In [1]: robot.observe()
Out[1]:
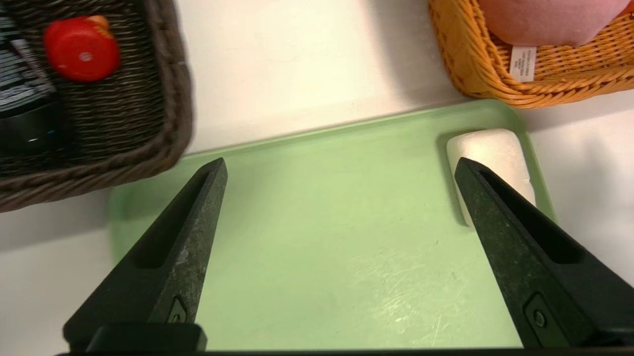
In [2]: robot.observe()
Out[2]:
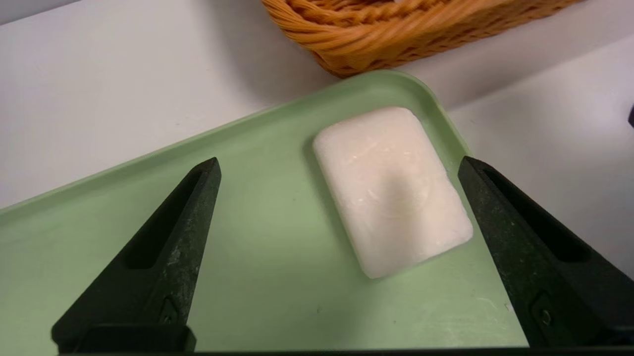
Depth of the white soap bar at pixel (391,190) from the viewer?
About 6.5 inches.
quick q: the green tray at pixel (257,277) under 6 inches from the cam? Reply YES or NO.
NO.
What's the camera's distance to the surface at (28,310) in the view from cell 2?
About 7.1 inches.
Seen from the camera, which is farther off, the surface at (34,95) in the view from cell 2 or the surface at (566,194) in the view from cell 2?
The surface at (34,95) in the view from cell 2.
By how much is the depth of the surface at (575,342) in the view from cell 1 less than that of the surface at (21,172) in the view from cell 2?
5.7 inches.
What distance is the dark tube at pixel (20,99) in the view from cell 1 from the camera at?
About 8.2 inches.
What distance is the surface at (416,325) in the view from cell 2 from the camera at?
About 6.6 inches.
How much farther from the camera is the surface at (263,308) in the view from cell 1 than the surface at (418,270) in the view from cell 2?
3.3 inches.
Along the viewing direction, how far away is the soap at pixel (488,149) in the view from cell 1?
About 11.0 inches.
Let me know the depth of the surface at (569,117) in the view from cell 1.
About 13.0 inches.
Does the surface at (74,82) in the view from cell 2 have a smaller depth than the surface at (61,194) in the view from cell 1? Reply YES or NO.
NO.
